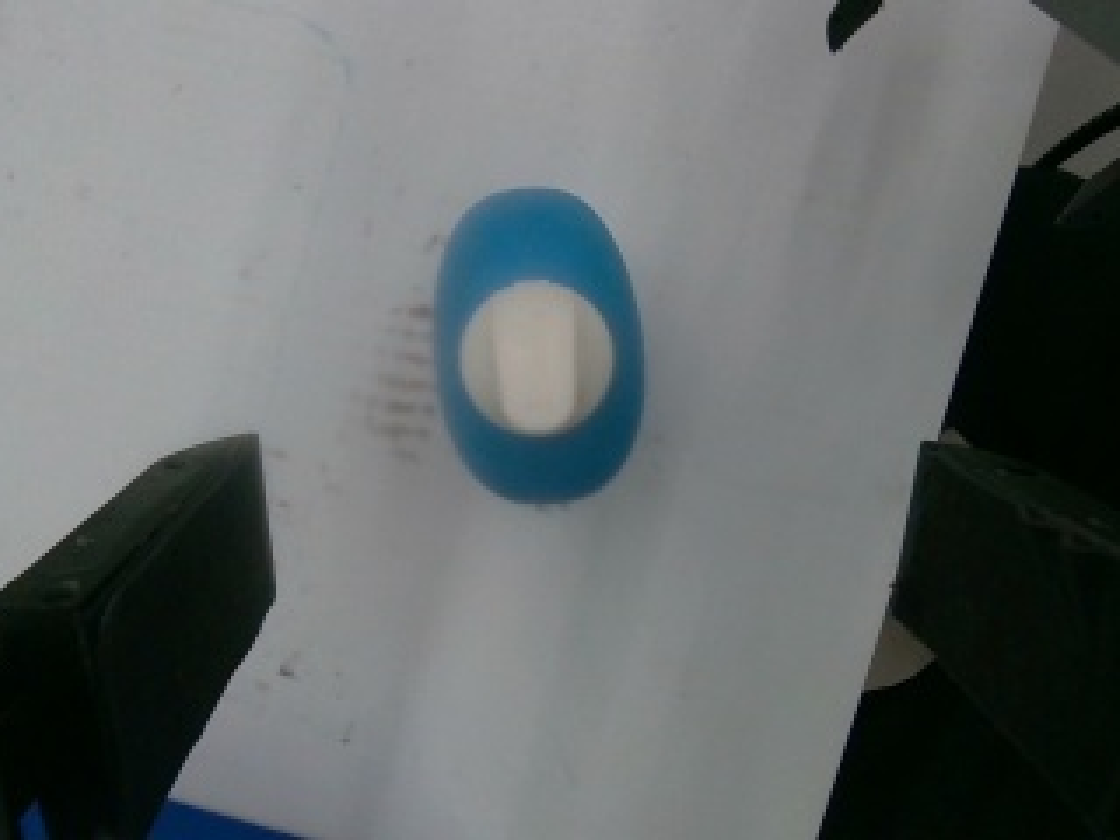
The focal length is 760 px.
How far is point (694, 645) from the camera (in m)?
0.347
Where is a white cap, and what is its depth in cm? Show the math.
Position in the image: (537, 341)
Edges: (463, 358), (614, 358)
Apparent size = 614 − 463 = 151 px
True size ≈ 3.2 cm
Distance from the camera = focal length × true size / apparent size = 760 × 3.2 / 151 = 16.1 cm
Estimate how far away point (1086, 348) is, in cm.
44.1
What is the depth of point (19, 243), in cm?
36.4
